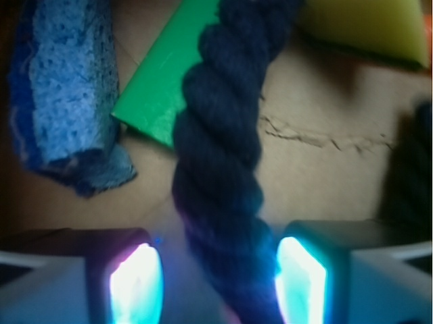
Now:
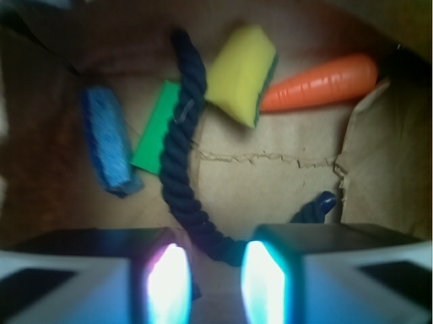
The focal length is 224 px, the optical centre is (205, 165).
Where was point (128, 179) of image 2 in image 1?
[96, 145]
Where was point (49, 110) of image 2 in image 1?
out of view
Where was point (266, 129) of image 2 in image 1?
[386, 96]
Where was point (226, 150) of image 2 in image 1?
[315, 122]
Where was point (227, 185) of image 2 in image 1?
[313, 195]
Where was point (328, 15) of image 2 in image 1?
out of view
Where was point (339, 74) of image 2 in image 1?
out of view
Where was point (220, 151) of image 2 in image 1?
[303, 123]
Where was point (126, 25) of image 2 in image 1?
out of view
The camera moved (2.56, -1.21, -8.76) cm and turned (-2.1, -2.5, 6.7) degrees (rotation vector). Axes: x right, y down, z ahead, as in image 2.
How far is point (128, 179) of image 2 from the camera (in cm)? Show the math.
Match in image 1: (96, 145)
Lens distortion: small
With the camera's turn undone = (96, 145) rotated by (2.1, 2.5, -6.7) degrees = (106, 149)
Shift in y = 149 - 179 = -30 px
Pixels from centre = 149 - 165 = -16 px
Depth = (focal length * move down - pixels from centre * move ahead) / shift = (224 * (-1.21) - (-16) * (-8.76)) / (-30) = (-271.04 - 140.16) / (-30) = -411.2 / (-30) = 13.7 cm
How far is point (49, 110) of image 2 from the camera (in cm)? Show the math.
Match in image 1: out of view, so can't triangulate
Estimated depth: about 13.6 cm
